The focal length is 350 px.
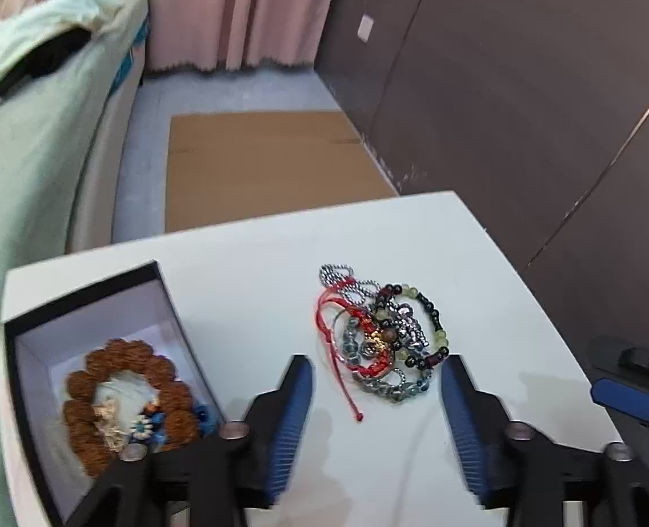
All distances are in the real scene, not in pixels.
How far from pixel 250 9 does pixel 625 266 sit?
5.046 feet

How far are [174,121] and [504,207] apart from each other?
1.098 m

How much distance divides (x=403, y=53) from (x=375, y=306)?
3.197ft

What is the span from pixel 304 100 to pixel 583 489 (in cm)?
148.9

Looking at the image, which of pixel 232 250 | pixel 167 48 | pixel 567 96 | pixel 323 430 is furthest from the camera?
pixel 167 48

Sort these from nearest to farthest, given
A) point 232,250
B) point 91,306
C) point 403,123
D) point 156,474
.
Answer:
point 156,474 → point 91,306 → point 232,250 → point 403,123

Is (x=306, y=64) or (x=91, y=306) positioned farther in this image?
(x=306, y=64)

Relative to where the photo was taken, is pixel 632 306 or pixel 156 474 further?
pixel 632 306

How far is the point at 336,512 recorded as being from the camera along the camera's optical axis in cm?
16.0

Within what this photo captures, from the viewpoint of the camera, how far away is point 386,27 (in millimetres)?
972

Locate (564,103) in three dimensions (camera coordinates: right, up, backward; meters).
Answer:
(0.434, 0.309, -0.494)

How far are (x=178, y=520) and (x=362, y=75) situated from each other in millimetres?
1324

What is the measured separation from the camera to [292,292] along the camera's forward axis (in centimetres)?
24.8

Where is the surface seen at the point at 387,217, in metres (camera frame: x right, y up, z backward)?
(0.056, 0.042, -0.313)

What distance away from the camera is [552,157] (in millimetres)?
548

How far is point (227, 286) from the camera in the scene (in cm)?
24.1

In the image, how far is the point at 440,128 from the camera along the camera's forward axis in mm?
838

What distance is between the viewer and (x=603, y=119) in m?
0.425

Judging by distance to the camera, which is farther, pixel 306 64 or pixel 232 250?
pixel 306 64

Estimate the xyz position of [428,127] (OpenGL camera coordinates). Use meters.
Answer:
(0.274, 0.377, -0.882)

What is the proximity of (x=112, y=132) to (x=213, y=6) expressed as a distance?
2.672ft

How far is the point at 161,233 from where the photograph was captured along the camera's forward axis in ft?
2.650

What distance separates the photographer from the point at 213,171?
3.212ft
